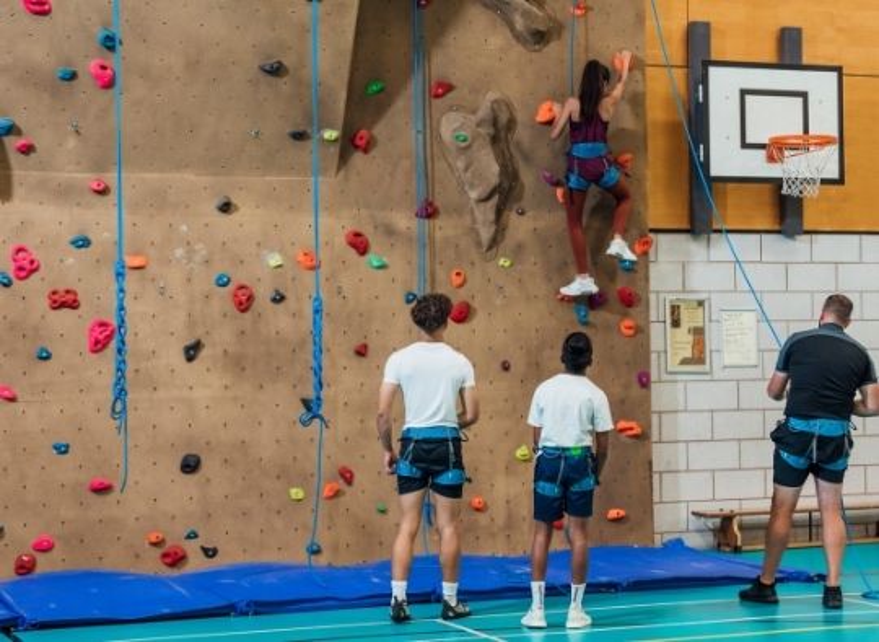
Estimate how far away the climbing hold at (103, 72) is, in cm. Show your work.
Edges: (101, 58), (101, 89)
Real size ≈ 19.1 cm
Apparent size = 89 - 58 = 31 px
Focal length ≈ 1440 px
Distance from the camera = focal length * real size / apparent size = 1440 * 19.1 / 31 = 887.2 cm
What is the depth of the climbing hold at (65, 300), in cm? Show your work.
Edges: (47, 299), (79, 299)
Real size ≈ 19.8 cm
Apparent size = 79 - 47 = 32 px
Distance from the camera = focal length * real size / apparent size = 1440 * 19.8 / 32 = 891.0 cm
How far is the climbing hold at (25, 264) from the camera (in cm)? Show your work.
Edges: (22, 244), (22, 280)
Real size ≈ 22.1 cm
Apparent size = 280 - 244 = 36 px
Distance from the camera = focal length * real size / apparent size = 1440 * 22.1 / 36 = 884.0 cm
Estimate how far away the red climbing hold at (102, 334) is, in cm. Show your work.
Edges: (100, 318), (100, 352)
Real size ≈ 20.9 cm
Apparent size = 352 - 318 = 34 px
Distance from the camera = focal length * real size / apparent size = 1440 * 20.9 / 34 = 885.2 cm
